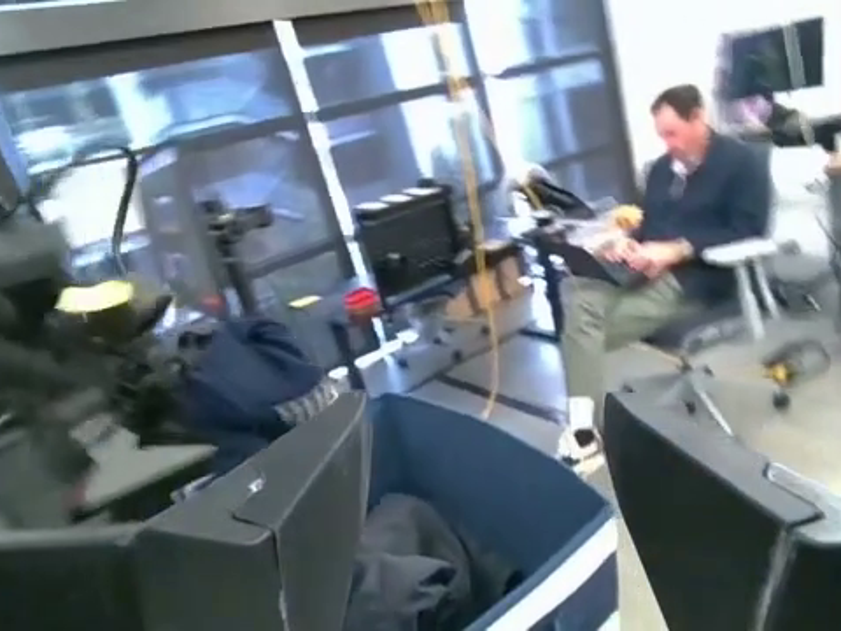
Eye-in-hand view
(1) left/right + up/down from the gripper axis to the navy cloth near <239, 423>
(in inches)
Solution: left 6.2 in / down 6.1 in
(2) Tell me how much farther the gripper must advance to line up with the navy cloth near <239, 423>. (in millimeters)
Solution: 253 mm
